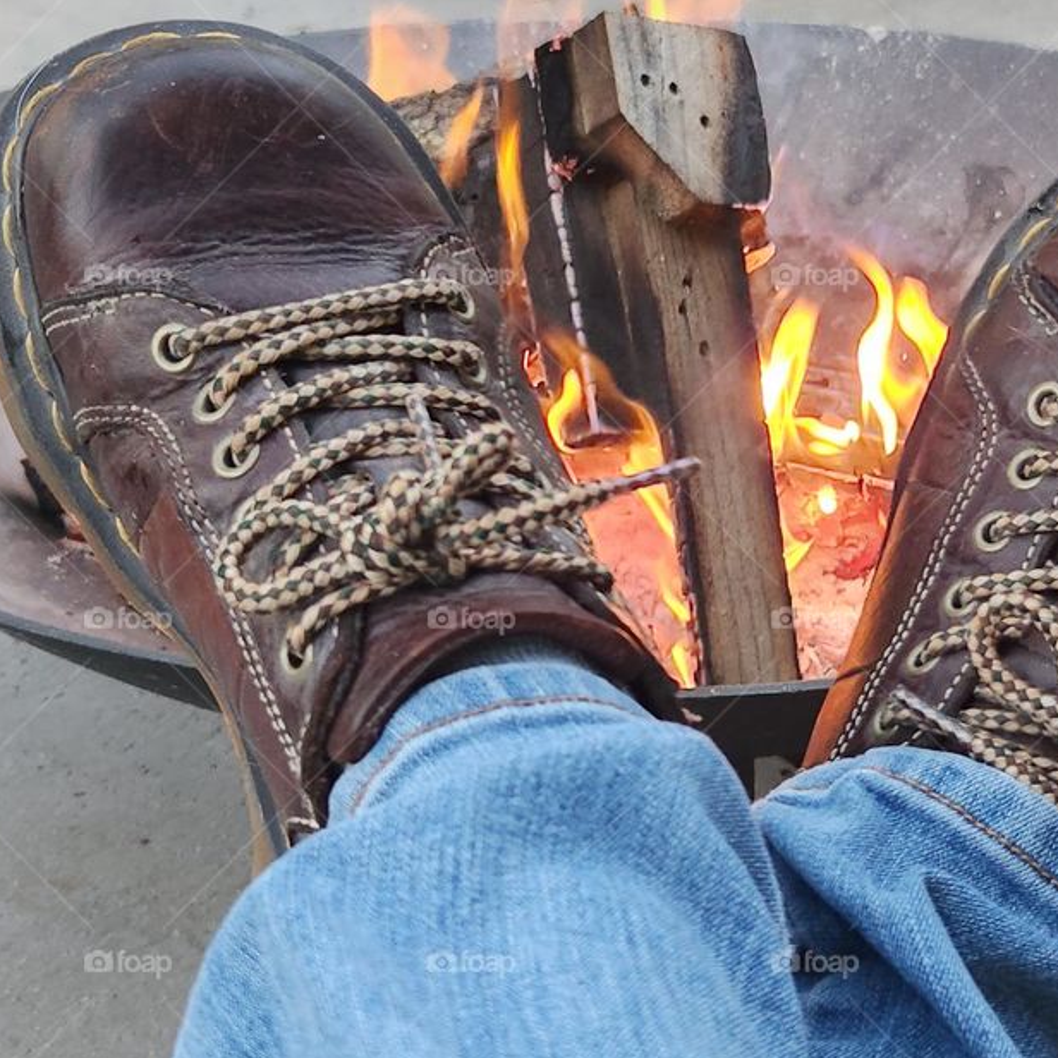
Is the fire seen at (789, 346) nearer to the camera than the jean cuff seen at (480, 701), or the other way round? The jean cuff
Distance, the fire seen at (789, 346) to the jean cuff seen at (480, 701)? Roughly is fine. 16 in
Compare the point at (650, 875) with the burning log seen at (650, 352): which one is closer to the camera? The point at (650, 875)
